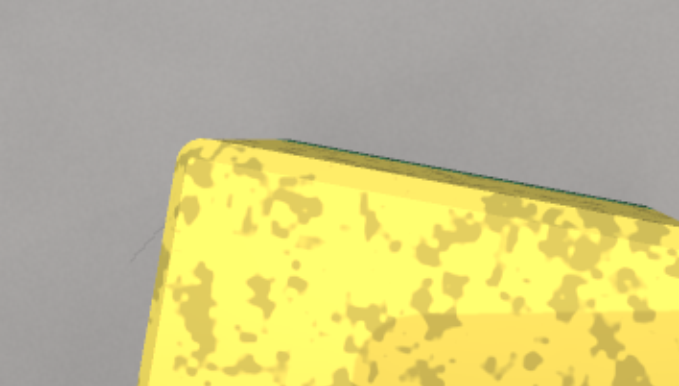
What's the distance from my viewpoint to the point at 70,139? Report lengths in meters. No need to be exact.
From the lens, the point at 70,139 is about 0.12 meters away.
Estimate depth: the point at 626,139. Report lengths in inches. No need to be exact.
Along the camera's viewing axis, the point at 626,139 is 4 inches out.
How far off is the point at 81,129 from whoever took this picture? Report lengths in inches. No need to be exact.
The camera is separated from the point at 81,129 by 5 inches.
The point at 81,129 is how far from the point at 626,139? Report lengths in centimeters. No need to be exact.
The point at 626,139 and the point at 81,129 are 8 centimeters apart.
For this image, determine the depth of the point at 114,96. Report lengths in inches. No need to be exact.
The point at 114,96 has a depth from the camera of 5 inches.
